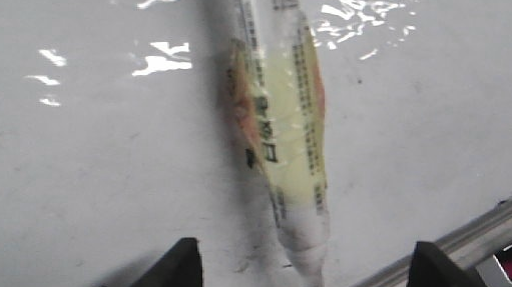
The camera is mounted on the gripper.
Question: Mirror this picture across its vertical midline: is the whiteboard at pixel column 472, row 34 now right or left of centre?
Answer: left

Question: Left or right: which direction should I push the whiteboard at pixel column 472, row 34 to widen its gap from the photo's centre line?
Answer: right

